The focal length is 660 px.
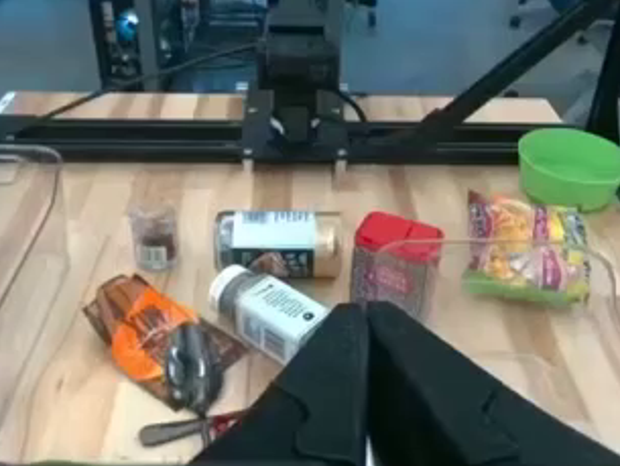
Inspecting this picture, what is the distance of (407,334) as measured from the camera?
0.299 ft

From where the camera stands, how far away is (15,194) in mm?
714

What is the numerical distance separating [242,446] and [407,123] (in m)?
0.787

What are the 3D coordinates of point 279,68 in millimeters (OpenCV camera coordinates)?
(-32, -176, 699)

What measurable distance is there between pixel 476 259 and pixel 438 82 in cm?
248.4

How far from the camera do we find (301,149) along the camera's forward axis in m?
0.759

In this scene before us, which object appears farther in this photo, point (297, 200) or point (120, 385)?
point (297, 200)

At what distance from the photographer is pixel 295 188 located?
73.6 centimetres

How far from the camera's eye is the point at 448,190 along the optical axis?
73.6 centimetres

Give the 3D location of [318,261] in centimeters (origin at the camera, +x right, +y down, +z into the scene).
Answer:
(0.7, 2.5, 58.1)

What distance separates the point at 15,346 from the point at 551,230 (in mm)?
482

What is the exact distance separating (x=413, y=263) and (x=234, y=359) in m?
0.161

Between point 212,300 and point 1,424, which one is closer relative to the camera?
point 1,424

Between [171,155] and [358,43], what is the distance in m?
2.721

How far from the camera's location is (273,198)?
71.9cm

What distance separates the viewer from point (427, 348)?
86 mm

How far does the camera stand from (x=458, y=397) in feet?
0.235

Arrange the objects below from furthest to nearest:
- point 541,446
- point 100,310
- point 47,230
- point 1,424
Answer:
point 47,230
point 100,310
point 1,424
point 541,446

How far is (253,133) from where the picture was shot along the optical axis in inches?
30.73

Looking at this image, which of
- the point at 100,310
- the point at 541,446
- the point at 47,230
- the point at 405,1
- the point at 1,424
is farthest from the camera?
the point at 405,1

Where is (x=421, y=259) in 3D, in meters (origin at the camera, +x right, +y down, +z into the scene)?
(0.088, 0.020, 0.517)

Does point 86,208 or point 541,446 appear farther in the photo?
point 86,208

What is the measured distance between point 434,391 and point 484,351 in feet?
1.608
